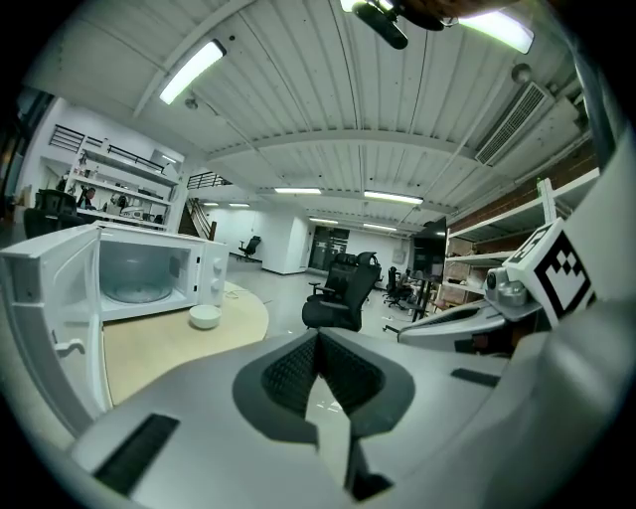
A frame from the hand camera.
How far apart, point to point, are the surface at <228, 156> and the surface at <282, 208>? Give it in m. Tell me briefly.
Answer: Around 2.83 m, point to point.
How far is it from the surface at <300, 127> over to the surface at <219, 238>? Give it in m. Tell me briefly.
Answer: Roughly 5.47 m.
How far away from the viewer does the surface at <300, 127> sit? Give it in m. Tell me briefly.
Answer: Maybe 1.94 m.
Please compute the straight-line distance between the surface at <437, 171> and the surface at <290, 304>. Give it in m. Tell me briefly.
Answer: Estimated: 3.83 m.
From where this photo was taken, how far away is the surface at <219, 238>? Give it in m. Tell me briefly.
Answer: 5.64 m from the camera.
